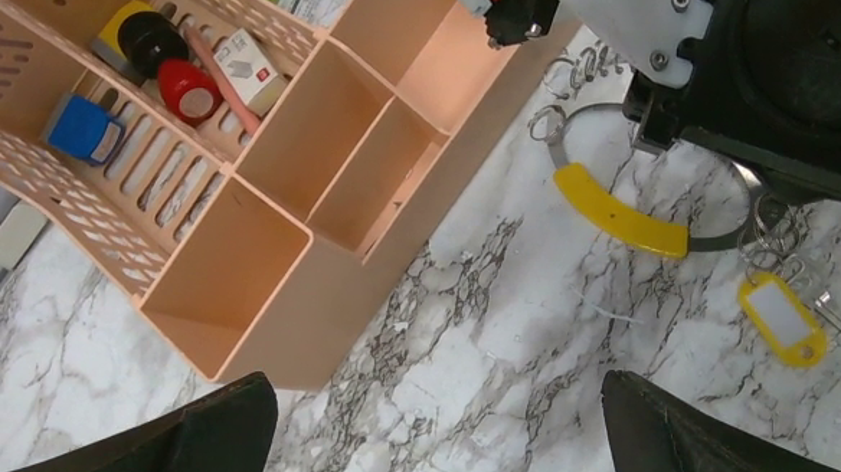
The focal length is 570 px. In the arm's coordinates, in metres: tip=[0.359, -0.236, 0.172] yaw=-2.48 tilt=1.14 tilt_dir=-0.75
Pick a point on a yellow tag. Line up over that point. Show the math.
Yellow tag: at (769, 302)
Where the gripper would land: (546, 417)
Error right in the image ≈ 0.111 m
Error up in the image ≈ 0.051 m
Image right, in the arm's axes = (cos(yaw), sin(yaw)) = (cos(-2.48), sin(-2.48)) = (-0.789, -0.614)
Image up, in the arm's axes = (-sin(yaw), cos(yaw)) = (0.614, -0.789)
Move = error right * image right + error up * image up = 0.111 * (-0.789, -0.614) + 0.051 * (0.614, -0.789) = (-0.056, -0.108) m
New position = tip + move = (0.359, -0.236) + (-0.056, -0.108) = (0.303, -0.344) m
Length of the move = sqrt((-0.056)^2 + (-0.108)^2) = 0.122 m
Lined up before moving (within 0.02 m)? 0.122 >= 0.02, so no
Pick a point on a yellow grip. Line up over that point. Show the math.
Yellow grip: at (654, 235)
Where the gripper would land: (546, 417)
Error right in the image ≈ 0.061 m
Error up in the image ≈ 0.090 m
Image right, in the arm's axes = (cos(yaw), sin(yaw)) = (cos(-2.48), sin(-2.48)) = (-0.789, -0.614)
Image up, in the arm's axes = (-sin(yaw), cos(yaw)) = (0.614, -0.789)
Move = error right * image right + error up * image up = 0.061 * (-0.789, -0.614) + 0.090 * (0.614, -0.789) = (0.007, -0.108) m
New position = tip + move = (0.359, -0.236) + (0.007, -0.108) = (0.366, -0.344) m
Length of the move = sqrt(0.007^2 + (-0.108)^2) = 0.108 m
Lined up before moving (within 0.02 m)? 0.108 >= 0.02, so no
